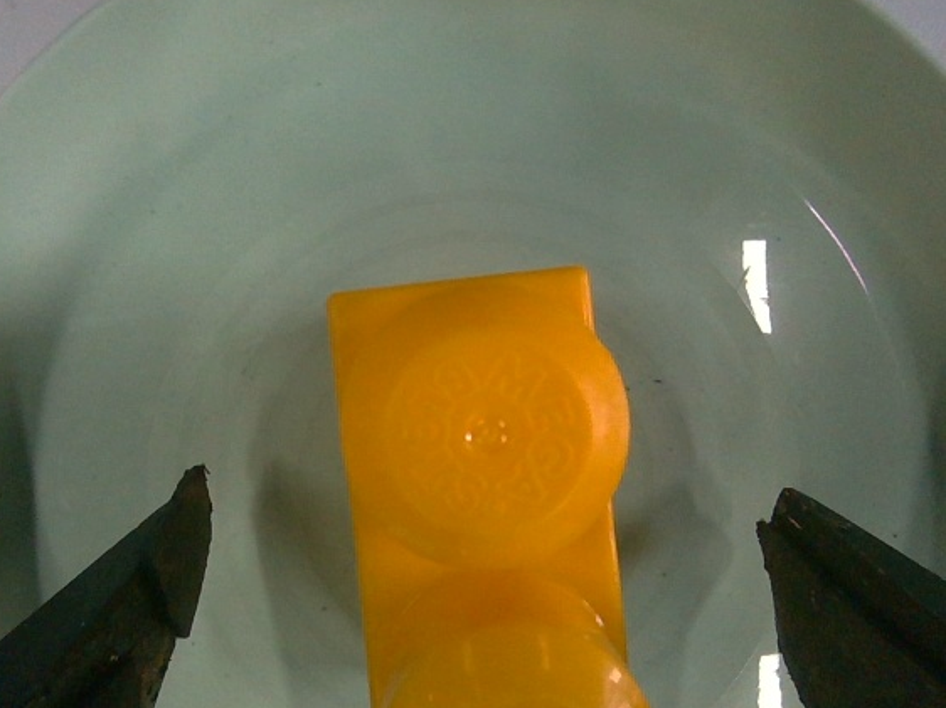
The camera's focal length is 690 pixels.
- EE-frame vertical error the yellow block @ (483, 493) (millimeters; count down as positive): -24
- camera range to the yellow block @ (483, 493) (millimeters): 70
